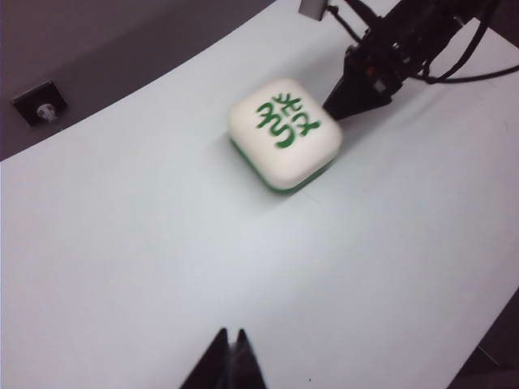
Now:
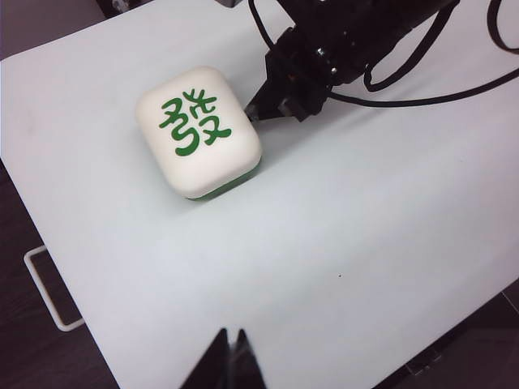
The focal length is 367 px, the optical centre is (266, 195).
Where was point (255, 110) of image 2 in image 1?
moved
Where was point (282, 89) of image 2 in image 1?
moved
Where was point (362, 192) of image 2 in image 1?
[316, 282]
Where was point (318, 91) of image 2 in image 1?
moved
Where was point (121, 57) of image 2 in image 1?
[49, 183]
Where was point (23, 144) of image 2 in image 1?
out of view
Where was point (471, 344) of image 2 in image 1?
out of view
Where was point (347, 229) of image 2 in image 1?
[309, 325]
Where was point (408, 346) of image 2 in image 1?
out of view
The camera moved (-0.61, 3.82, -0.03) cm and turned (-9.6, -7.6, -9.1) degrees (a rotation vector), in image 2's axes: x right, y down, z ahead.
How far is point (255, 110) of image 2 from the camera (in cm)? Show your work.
Match in image 1: it moved, so can't triangulate
Estimated depth ≈ 32.7 cm
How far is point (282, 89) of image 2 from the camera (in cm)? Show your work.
Match in image 1: it moved, so can't triangulate
Estimated depth ≈ 29.4 cm
